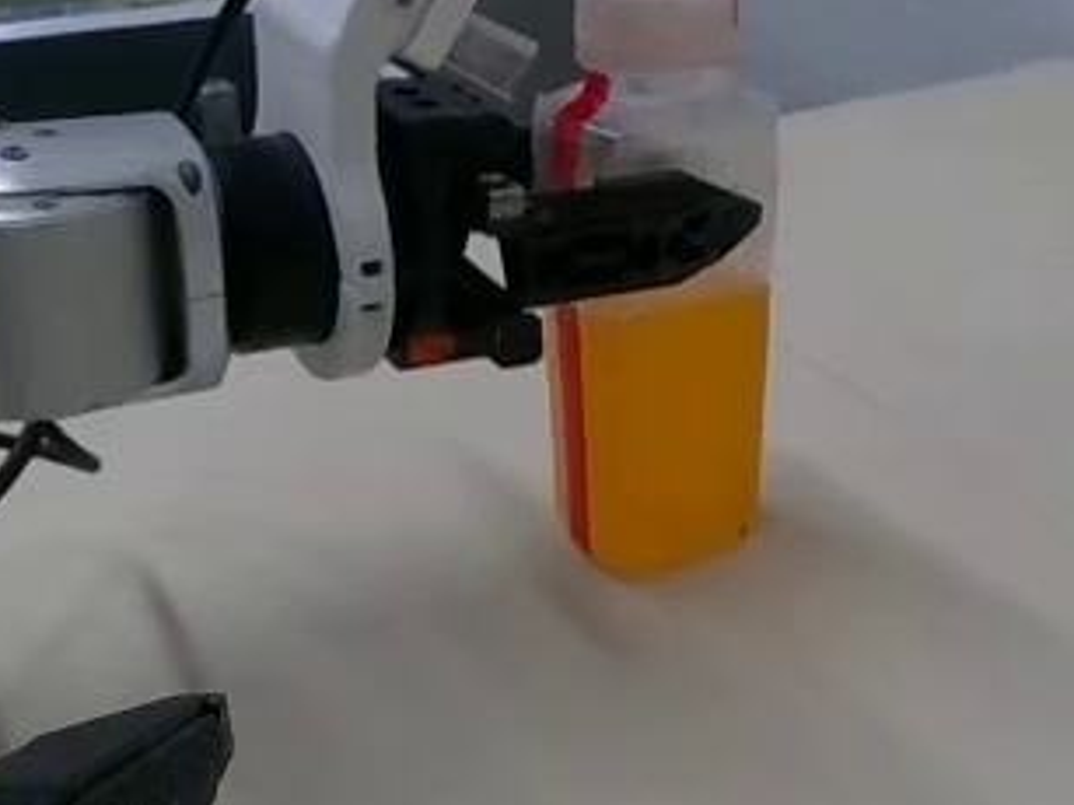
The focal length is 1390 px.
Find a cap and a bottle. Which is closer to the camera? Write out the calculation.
Cap: pixel (652, 12), depth ~ 32.3 cm
Bottle: pixel (659, 369), depth ~ 36.9 cm
Depths: 32.3 < 36.9
Closer: cap
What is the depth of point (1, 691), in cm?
38.0
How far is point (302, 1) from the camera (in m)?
0.294
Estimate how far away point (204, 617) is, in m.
0.403
